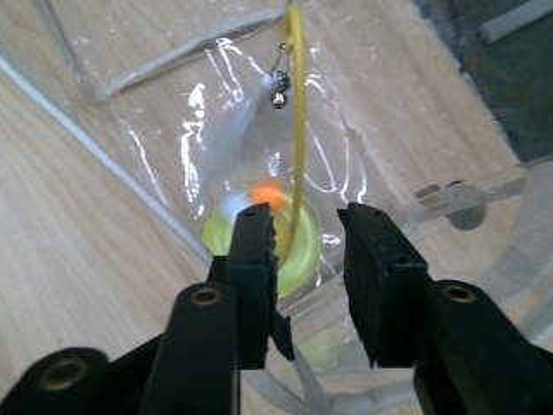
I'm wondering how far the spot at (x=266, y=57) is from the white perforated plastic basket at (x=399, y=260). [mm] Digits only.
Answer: white perforated plastic basket not found
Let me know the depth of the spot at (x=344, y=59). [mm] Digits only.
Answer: 365
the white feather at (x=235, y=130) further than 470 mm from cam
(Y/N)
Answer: N
